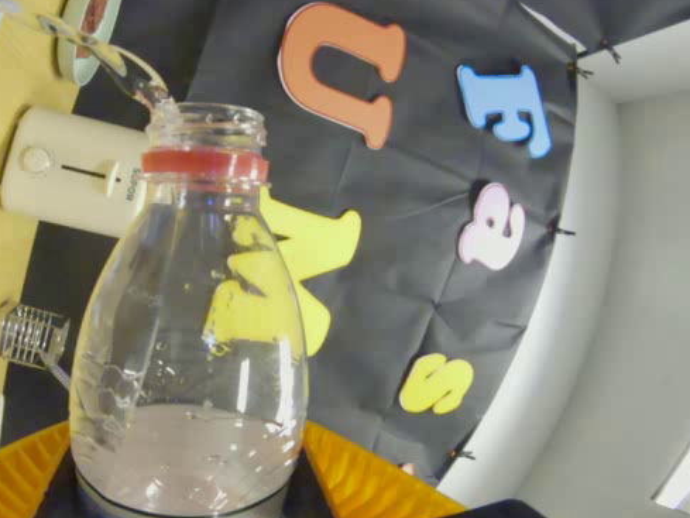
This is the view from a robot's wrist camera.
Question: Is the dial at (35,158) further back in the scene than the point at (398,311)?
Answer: no

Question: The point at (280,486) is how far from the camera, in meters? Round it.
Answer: 0.10 meters

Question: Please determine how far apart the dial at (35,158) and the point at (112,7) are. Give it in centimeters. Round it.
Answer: 33 centimeters

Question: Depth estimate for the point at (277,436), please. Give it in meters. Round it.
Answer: 0.10 meters

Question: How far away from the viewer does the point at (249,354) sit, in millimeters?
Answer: 95 millimeters

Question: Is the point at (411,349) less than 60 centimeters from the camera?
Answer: no

